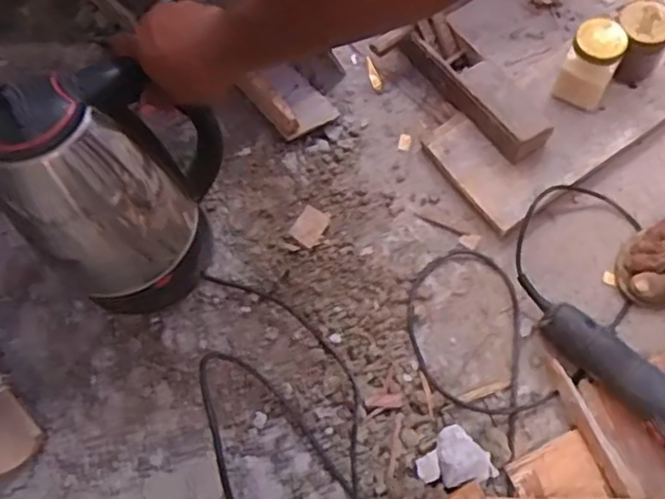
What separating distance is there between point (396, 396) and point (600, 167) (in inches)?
16.03

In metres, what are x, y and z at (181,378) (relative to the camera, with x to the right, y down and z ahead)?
(-0.156, 0.134, 0.712)

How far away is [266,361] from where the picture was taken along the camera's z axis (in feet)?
2.446

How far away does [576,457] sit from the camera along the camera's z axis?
75.4cm

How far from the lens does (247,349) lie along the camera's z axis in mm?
740

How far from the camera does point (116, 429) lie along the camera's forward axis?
2.282 ft

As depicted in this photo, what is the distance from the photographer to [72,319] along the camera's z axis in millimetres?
736

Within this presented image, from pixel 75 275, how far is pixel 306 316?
254 mm

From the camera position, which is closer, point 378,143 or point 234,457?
point 234,457

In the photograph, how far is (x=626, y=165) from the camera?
34.54 inches

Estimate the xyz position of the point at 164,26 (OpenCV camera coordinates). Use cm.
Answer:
(-12.4, -16.5, 50.6)

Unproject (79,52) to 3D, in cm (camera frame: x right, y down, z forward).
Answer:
(-32.1, -25.1, 88.1)

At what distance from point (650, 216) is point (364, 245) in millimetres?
371

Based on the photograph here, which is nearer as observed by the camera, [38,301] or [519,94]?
[38,301]

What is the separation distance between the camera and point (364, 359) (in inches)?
31.57

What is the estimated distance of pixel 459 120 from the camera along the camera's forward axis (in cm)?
88.5

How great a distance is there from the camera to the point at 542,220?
0.859 m

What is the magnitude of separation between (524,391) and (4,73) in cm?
73.8

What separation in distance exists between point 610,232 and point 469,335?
229mm

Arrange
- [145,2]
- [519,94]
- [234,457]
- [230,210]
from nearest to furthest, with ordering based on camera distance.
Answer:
[234,457] < [230,210] < [519,94] < [145,2]

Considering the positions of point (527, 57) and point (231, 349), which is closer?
point (231, 349)

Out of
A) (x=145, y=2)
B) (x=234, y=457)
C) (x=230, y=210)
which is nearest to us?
(x=234, y=457)

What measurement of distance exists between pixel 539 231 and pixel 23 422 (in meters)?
0.621
